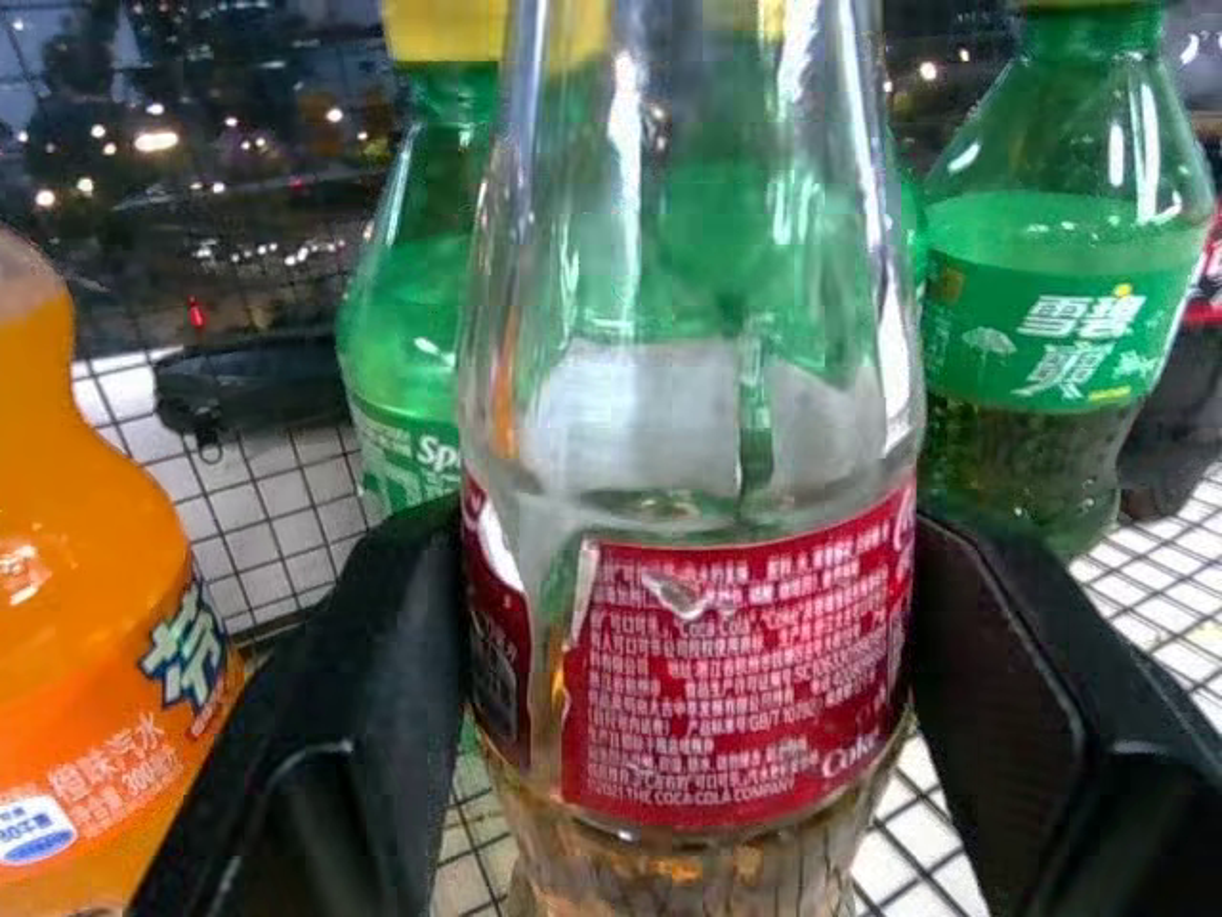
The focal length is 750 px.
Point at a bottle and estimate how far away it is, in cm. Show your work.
Position in the image: (1072, 199)
Edges: (928, 219), (1180, 301)
Apparent size = sqrt((1180 - 928)^2 + (301 - 219)^2) = 265 px
Real size: about 5.5 cm
Distance from the camera = focal length * real size / apparent size = 750 * 5.5 / 265 = 15.6 cm
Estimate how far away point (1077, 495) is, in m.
0.185
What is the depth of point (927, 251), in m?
0.169
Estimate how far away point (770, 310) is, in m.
0.066
